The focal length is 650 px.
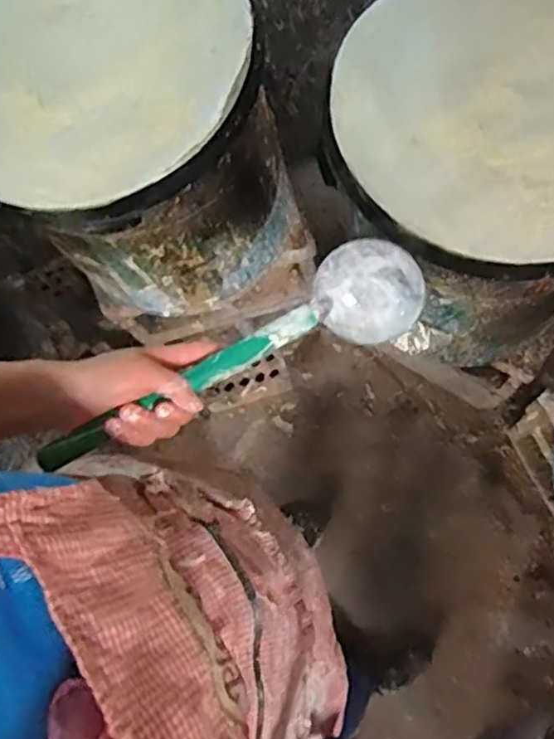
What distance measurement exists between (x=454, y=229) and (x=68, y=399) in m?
0.393

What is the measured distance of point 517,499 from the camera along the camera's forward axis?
1.344m

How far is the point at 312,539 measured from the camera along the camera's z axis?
1.388 metres

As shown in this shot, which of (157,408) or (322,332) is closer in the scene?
(157,408)

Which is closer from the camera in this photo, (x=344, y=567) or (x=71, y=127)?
(x=71, y=127)

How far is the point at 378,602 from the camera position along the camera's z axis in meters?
1.334

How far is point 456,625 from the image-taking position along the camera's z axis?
129.9 cm

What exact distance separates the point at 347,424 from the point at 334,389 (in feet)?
0.280

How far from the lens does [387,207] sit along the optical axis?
0.654 m

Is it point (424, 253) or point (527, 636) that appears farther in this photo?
point (527, 636)

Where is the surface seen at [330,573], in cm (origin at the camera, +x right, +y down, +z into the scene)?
(12.4, 42.5, 136.2)

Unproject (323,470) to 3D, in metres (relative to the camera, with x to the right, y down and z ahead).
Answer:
(0.116, 0.223, 1.437)

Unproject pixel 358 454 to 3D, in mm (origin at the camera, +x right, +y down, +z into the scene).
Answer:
(194, 189, 1437)

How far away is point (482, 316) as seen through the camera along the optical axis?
2.594ft

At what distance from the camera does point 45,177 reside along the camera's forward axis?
2.419ft

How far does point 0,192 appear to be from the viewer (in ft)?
2.432

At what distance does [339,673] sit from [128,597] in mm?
554

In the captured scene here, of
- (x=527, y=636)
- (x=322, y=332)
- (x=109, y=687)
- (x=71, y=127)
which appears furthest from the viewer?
(x=322, y=332)

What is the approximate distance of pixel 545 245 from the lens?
0.614m

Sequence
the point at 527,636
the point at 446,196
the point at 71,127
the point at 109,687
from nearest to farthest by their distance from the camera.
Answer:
the point at 109,687 → the point at 446,196 → the point at 71,127 → the point at 527,636

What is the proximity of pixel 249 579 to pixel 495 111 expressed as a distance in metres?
0.521

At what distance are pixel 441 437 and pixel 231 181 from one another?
83.1 centimetres

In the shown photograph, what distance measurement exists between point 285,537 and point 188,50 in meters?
0.579
